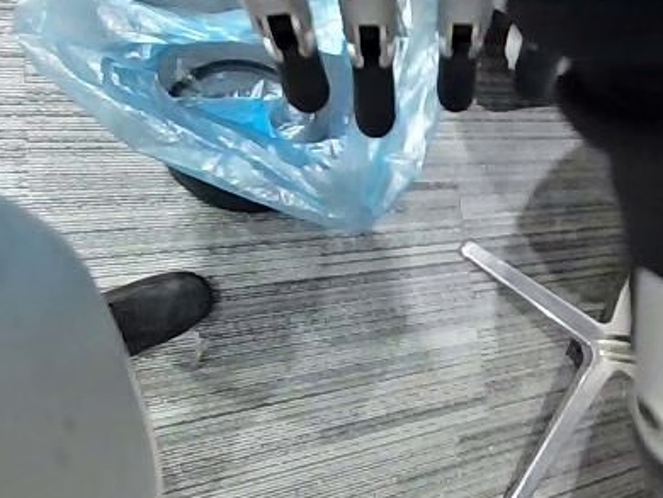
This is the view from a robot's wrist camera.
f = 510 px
What's the camera depth reading for the spot at pixel (55,403)? No need to be exact.

18 cm.

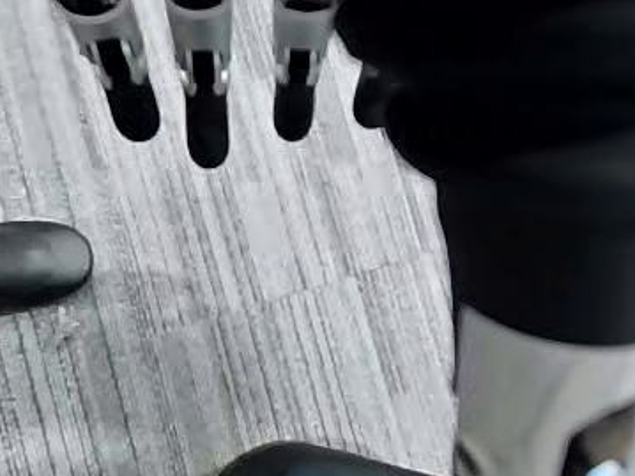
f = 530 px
What's the camera depth reading for the spot at pixel (122,314)? No need to be exact.

43 cm.

